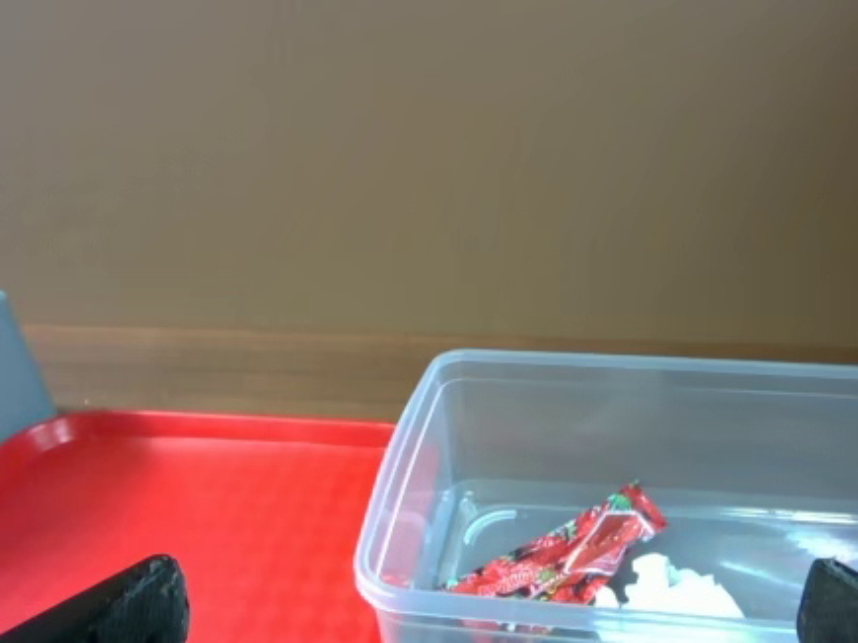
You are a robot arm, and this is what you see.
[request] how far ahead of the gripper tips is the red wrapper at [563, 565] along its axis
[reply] 18 cm
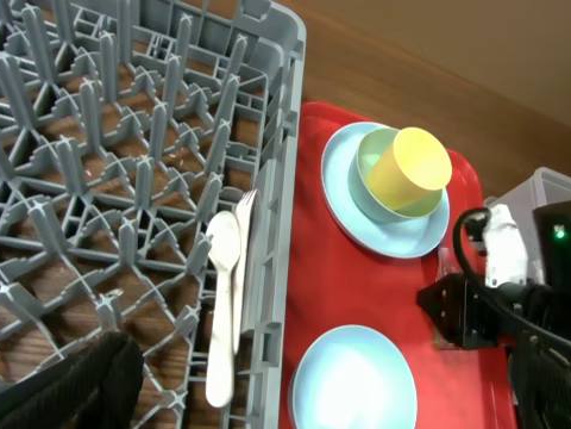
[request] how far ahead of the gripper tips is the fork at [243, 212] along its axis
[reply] 25 cm
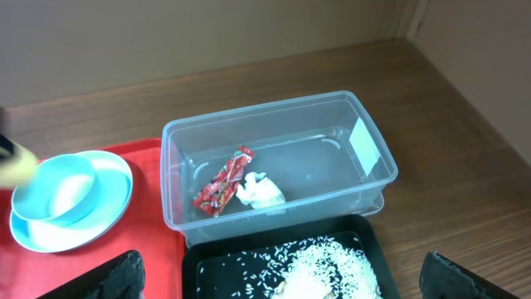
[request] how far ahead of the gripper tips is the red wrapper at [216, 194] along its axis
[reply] 33 cm
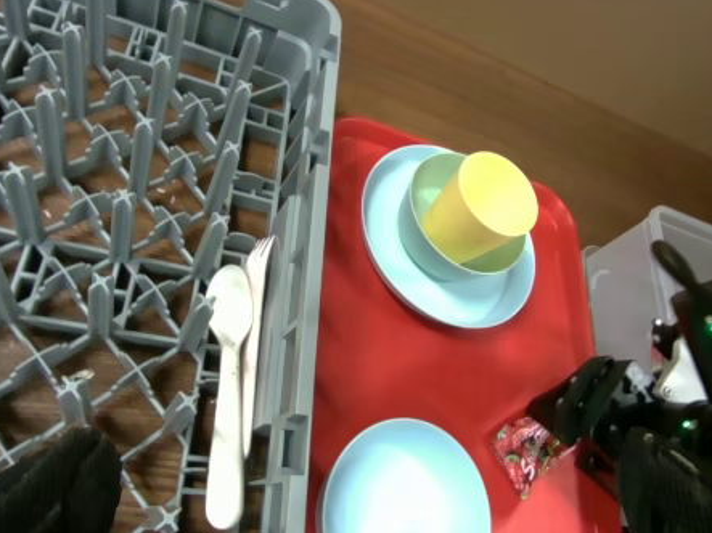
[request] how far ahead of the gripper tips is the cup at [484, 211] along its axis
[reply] 31 cm
